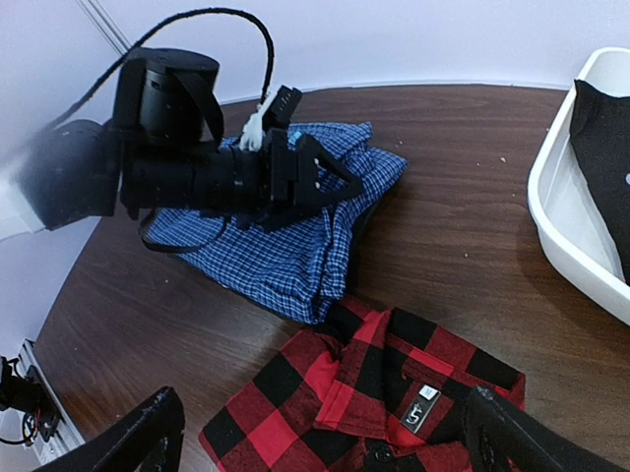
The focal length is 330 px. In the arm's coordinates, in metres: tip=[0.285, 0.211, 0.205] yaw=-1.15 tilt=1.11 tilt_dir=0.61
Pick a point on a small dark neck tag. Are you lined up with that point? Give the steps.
Small dark neck tag: pixel (418, 408)
Spot straight below the gripper: (408, 431)
Gap right in the picture ~ 0.010 m
Gap up in the picture ~ 0.017 m
Picture right, in the arm's axes = (cos(yaw), sin(yaw)) = (cos(-1.15), sin(-1.15)) = (0.408, -0.913)
Picture up, in the arm's axes = (-sin(yaw), cos(yaw)) = (0.913, 0.408)
Move = gap right * picture right + gap up * picture up = 0.010 * (0.408, -0.913) + 0.017 * (0.913, 0.408) = (0.020, -0.002) m
Goal = tip + move = (0.285, 0.211) + (0.020, -0.002) = (0.305, 0.209) m
Length of the move = sqrt(0.020**2 + (-0.002)**2) = 0.02010 m
Lined up (within 0.02 m)? 0.02010 >= 0.02, so no
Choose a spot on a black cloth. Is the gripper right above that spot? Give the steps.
Black cloth: pixel (602, 147)
Spot straight below the gripper: (408, 431)
Gap right in the picture ~ 0.255 m
Gap up in the picture ~ 0.206 m
Picture right, in the arm's axes = (cos(yaw), sin(yaw)) = (cos(-1.15), sin(-1.15)) = (0.408, -0.913)
Picture up, in the arm's axes = (-sin(yaw), cos(yaw)) = (0.913, 0.408)
Move = gap right * picture right + gap up * picture up = 0.255 * (0.408, -0.913) + 0.206 * (0.913, 0.408) = (0.292, -0.149) m
Goal = tip + move = (0.285, 0.211) + (0.292, -0.149) = (0.577, 0.062) m
Length of the move = sqrt(0.292**2 + (-0.149)**2) = 0.328 m
Lined up (within 0.02 m)? 0.328 >= 0.02, so no
